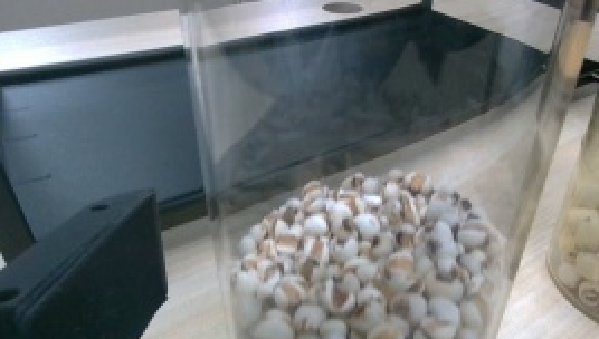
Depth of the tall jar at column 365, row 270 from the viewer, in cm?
7.8 cm.
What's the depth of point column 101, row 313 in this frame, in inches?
2.9 in.
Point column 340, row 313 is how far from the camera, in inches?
3.2 in.
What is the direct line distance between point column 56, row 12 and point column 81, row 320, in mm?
1921 mm.
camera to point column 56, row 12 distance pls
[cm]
173.1 cm.
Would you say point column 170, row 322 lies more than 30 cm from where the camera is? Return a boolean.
False
